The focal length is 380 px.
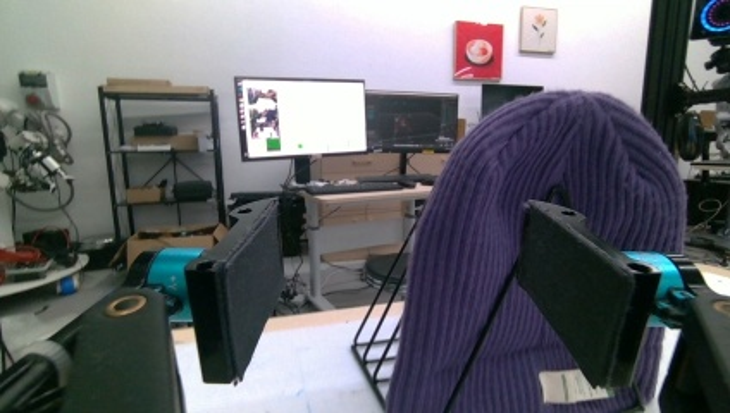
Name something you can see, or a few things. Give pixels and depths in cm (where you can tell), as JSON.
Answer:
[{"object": "wire rack", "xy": [384, 345]}, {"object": "beanie", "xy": [491, 210], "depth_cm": 22.1}]

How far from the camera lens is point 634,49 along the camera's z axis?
3782 millimetres

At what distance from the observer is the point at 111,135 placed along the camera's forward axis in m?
2.760

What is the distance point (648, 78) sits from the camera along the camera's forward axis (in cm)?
125.9

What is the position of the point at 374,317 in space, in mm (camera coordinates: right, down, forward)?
(11, 138, 465)

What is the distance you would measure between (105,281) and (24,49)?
5.579 feet

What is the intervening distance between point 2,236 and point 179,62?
157.5cm

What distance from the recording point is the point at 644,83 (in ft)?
4.176

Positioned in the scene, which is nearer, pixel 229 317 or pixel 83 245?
pixel 229 317

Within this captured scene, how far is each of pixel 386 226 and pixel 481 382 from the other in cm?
186.3

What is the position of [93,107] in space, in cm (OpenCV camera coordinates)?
(-196.9, -71.6, 268.7)

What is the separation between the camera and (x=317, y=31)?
3.003m

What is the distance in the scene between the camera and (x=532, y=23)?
3.459 m

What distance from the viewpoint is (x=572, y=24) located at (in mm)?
3570

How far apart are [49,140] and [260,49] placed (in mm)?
1548

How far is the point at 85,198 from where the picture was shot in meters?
2.732

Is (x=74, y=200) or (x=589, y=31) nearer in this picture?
(x=74, y=200)

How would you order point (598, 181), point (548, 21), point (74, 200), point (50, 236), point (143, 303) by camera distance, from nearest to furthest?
point (143, 303)
point (598, 181)
point (50, 236)
point (74, 200)
point (548, 21)
